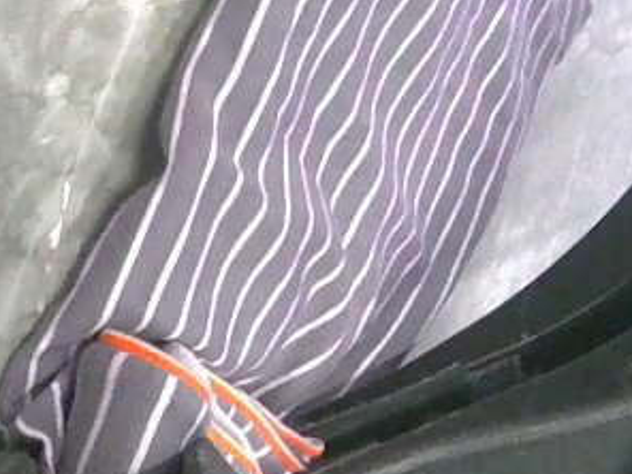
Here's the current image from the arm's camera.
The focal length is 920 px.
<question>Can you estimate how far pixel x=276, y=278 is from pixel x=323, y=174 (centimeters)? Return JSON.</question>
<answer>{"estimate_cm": 2.3}</answer>
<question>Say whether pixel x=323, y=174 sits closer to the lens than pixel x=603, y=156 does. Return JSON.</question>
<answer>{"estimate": true}</answer>
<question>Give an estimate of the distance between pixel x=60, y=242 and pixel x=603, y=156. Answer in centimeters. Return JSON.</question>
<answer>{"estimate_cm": 28.1}</answer>
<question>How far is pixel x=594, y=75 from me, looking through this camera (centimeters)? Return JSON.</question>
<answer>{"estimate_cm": 33.4}</answer>
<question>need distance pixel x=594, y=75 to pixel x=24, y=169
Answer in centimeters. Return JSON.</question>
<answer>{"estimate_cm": 24.9}</answer>
